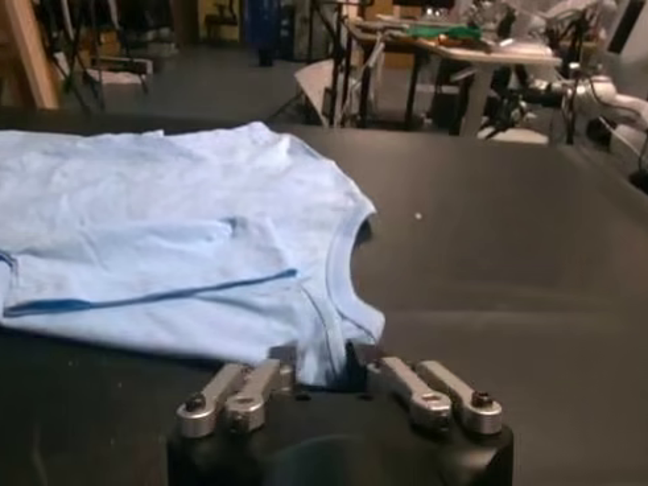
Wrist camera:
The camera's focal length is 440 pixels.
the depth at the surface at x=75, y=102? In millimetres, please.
The surface at x=75, y=102 sits about 3301 mm away.

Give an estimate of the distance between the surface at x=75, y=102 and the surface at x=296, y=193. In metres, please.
Just about 3.637 m.

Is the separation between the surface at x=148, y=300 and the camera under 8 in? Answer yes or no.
no

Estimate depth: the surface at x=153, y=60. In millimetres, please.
I'd say 4919 mm.

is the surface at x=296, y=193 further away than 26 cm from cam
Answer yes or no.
yes

